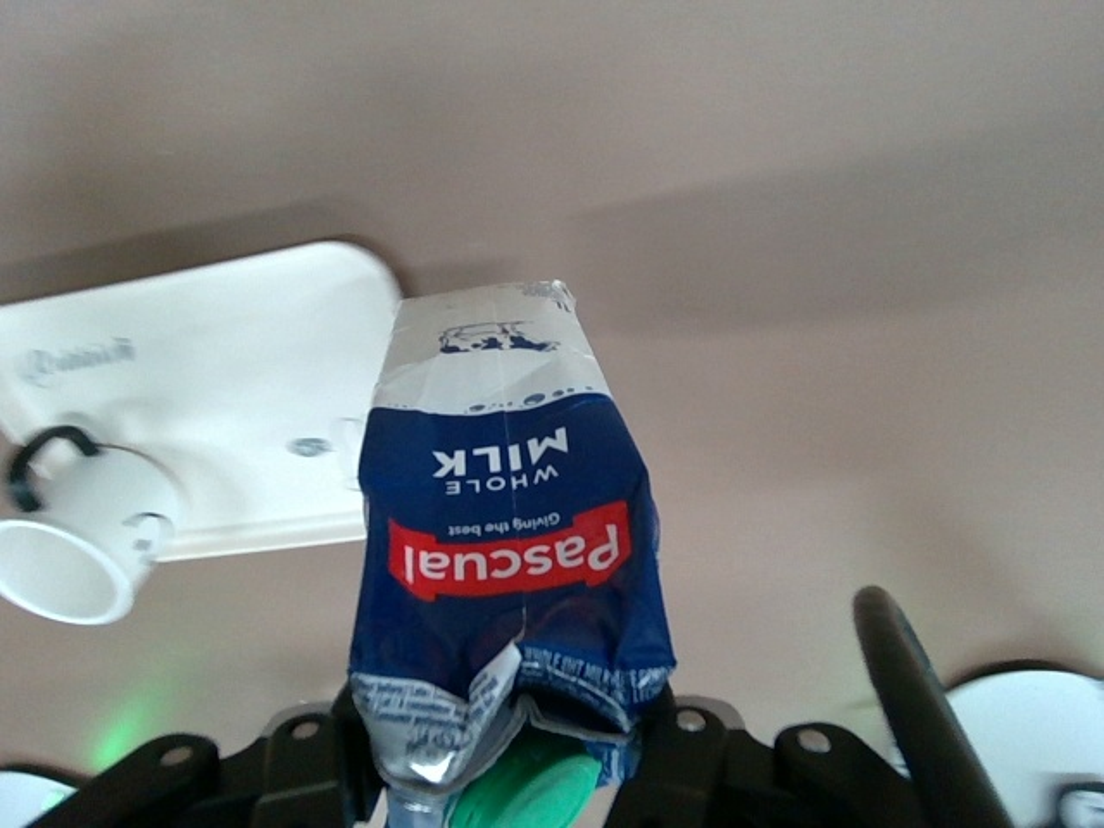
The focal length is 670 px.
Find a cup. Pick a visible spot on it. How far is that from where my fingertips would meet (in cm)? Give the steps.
Where the fingertips would meet: pixel (512, 659), depth ~ 16.4 cm
Cup: pixel (87, 521), depth ~ 41.3 cm
Forward = object depth - fingertip depth = 41.3 - 16.4 = 24.9 cm
Right of the fingertips ~ -28.2 cm
Down from the fingertips ~ 0.6 cm
Distance = sqrt(forward**2 + right**2 + down**2) = sqrt(24.9**2 + (-28.2)**2 + 0.6**2) = 37.6 cm
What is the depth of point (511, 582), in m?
0.128
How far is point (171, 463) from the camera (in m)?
0.479
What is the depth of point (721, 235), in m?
0.367
